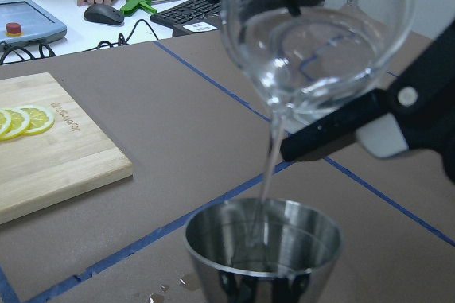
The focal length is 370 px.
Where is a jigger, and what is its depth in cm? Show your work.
Position in the image: (262, 295)
Edge pixels: (196, 270), (331, 270)
Size in pixels = 331 - 196 = 135 px
Actual size ~ 5.1 cm
Depth = focal length * actual size / size in pixels = 370 * 5.1 / 135 = 14.0 cm
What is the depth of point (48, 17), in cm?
90.4
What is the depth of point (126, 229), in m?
0.363
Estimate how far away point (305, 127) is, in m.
0.124
